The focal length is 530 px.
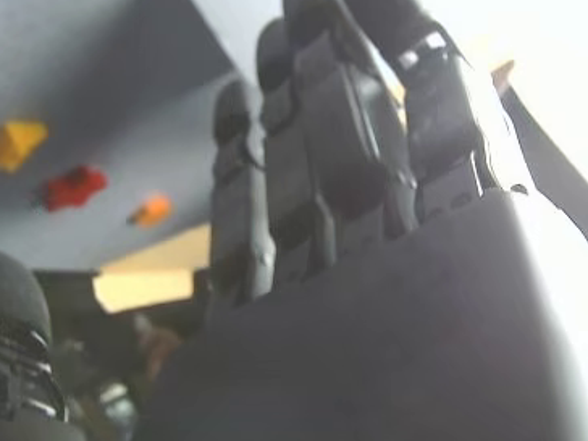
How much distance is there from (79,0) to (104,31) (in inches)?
1.42

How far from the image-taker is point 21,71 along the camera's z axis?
1.090 ft

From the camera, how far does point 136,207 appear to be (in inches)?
26.18

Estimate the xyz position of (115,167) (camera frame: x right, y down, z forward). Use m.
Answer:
(-0.182, -0.054, 0.531)

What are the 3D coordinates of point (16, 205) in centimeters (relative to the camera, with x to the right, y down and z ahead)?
(-26.1, -1.4, 48.8)

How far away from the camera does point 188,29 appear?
1.283ft

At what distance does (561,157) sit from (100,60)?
1.668 ft

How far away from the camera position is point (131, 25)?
0.350 metres

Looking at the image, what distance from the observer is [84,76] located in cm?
37.4

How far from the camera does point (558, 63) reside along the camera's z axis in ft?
1.746

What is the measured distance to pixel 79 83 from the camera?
37.6cm

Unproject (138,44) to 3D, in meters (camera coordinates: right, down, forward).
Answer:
(-0.113, -0.128, 0.374)

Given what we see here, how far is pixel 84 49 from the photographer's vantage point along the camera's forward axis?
346 millimetres

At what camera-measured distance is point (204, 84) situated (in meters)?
0.479
